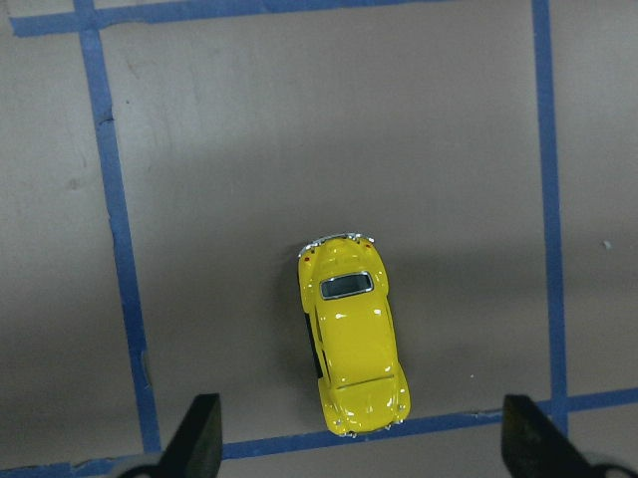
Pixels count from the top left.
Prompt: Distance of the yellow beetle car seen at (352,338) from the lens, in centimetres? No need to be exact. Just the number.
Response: 23

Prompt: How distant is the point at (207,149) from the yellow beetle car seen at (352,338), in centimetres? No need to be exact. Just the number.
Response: 12

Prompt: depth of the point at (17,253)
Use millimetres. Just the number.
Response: 245

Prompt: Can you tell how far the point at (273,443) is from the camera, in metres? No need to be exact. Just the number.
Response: 0.27

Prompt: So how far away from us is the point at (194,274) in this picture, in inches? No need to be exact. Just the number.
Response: 10

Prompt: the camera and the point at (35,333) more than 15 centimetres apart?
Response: Yep.

